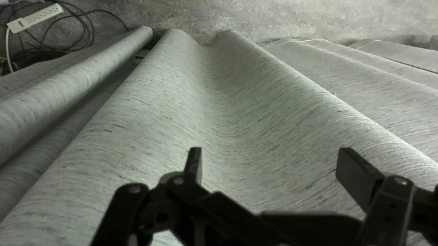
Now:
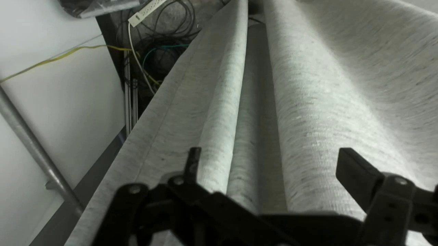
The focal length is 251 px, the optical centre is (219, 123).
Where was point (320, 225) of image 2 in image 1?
on the gripper
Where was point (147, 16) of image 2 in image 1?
[34, 25]
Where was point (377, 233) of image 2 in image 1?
on the gripper
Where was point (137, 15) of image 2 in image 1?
[20, 20]
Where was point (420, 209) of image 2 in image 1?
on the gripper
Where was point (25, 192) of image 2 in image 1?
out of view
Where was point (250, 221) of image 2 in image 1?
on the gripper
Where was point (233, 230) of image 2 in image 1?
on the gripper
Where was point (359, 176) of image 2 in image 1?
on the gripper
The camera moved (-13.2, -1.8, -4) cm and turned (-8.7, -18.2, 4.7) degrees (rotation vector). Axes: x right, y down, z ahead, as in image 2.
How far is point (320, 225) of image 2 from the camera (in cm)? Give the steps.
Same point in image 1: it moves with the camera, so can't triangulate
Estimated depth ~ 9.0 cm
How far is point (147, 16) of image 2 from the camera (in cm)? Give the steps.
Same point in image 1: (34, 25)
Lens distortion: small
Without the rotation = (34, 25) rotated by (8.7, 18.2, -4.7) degrees = (122, 10)
Disparity in x = 122 - 147 = -25 px
Pixels from centre = 122 - 219 = -97 px
Depth = (focal length * move right - pixels from centre * move ahead) / disparity = (251 * (-13.2) - (-97) * (-4)) / (-25) = (-3313.2 - 388) / (-25) = -3701.2 / (-25) = 148.0 cm
